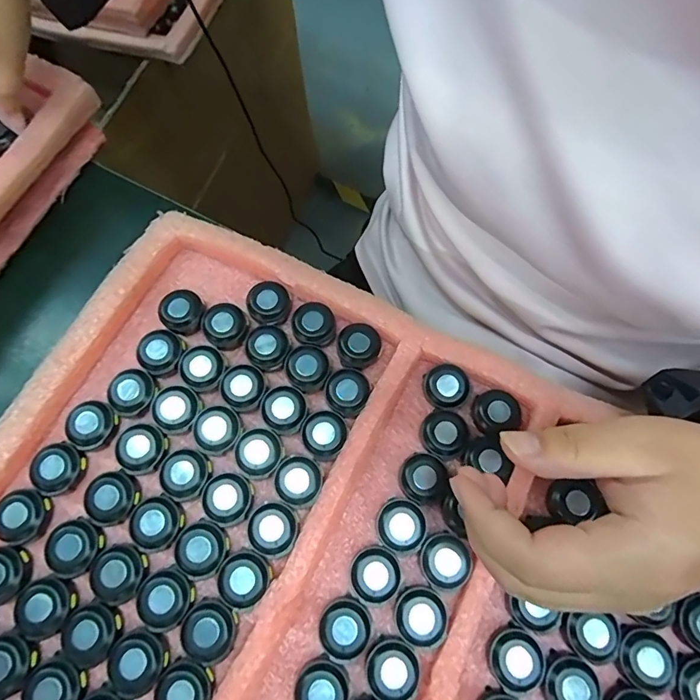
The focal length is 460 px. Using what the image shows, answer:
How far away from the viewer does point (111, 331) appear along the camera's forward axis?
1.028 ft

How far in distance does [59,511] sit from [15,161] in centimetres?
23.6

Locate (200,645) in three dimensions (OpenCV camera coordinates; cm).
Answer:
(-8.0, 15.9, 25.1)

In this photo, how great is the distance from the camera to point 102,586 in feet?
0.855

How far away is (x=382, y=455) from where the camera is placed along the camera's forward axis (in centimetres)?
29.2

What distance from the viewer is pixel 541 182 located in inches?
8.24

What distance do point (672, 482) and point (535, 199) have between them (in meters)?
0.132

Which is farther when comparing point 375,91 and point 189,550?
point 375,91

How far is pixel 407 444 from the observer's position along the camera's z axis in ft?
0.966

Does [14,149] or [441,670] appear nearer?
[441,670]

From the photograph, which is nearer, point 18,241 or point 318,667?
point 318,667

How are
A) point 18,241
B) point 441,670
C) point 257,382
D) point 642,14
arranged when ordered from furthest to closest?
point 18,241 > point 257,382 > point 441,670 > point 642,14

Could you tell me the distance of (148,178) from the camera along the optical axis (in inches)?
23.79

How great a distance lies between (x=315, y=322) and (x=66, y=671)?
0.237 meters

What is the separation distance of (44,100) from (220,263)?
17.6 centimetres

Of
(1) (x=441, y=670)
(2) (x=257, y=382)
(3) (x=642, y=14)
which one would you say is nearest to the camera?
(3) (x=642, y=14)

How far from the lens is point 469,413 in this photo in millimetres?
299

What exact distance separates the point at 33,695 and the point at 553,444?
0.289 metres

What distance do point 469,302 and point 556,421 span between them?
10.2 cm

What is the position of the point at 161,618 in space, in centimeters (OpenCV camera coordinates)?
(-10.3, 14.7, 25.5)

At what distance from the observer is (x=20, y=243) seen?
0.347 meters

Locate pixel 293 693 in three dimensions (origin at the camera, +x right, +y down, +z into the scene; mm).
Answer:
(-31, 187, 252)

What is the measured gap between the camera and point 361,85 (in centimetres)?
149.7
